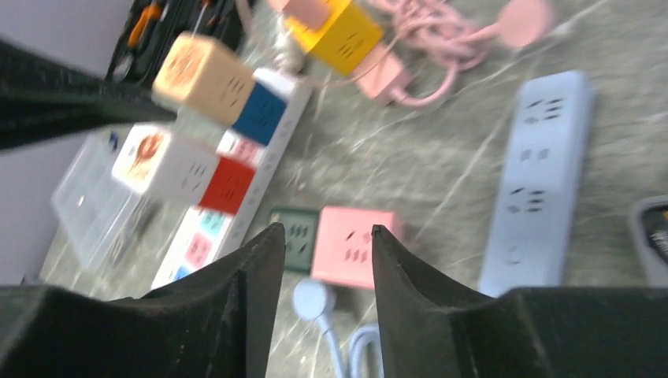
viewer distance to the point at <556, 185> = 9.2 inches
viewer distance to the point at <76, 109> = 5.4 inches
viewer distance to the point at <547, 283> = 8.7 inches
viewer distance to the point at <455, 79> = 12.9 inches
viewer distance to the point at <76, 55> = 24.6 inches
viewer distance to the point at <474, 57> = 12.5 inches
